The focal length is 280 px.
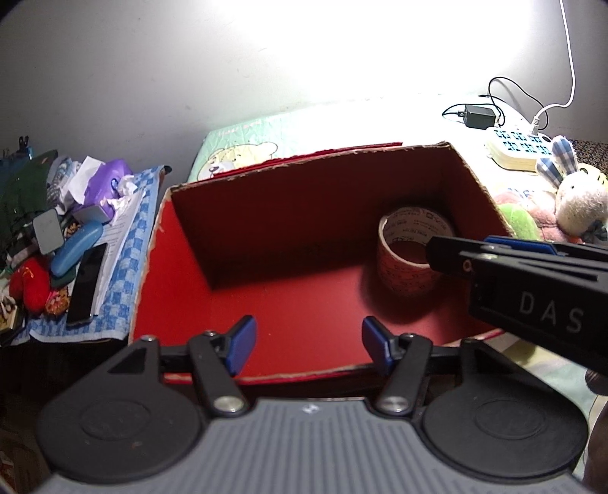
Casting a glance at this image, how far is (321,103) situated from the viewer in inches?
22.59

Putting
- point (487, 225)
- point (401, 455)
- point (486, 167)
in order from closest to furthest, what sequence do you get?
point (401, 455) → point (487, 225) → point (486, 167)

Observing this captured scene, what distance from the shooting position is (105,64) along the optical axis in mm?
389

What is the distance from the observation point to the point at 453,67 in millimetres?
500

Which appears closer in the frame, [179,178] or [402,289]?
[402,289]

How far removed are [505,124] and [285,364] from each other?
0.635 meters

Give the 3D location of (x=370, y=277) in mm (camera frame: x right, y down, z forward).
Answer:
(62, 27, 308)

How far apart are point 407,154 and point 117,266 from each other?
462mm

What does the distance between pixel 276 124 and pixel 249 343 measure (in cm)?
53.1

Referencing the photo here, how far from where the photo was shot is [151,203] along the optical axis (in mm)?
485

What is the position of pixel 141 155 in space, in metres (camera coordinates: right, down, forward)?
(-0.445, -0.253, 0.604)

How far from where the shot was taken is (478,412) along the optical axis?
0.052 meters

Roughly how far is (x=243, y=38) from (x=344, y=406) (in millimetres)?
611

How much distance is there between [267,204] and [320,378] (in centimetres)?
19.0

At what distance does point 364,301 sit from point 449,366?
0.675ft

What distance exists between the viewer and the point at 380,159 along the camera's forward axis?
0.253m

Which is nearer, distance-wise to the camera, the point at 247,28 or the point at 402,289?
the point at 402,289

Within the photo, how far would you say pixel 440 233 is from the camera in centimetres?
28.8

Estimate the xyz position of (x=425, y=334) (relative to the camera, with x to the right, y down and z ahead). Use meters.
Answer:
(0.112, 0.081, 0.260)

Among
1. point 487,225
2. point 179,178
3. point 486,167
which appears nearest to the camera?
point 487,225

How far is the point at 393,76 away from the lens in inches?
20.77

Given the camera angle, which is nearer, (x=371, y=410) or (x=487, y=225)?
(x=371, y=410)

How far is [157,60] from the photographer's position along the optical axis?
0.425m
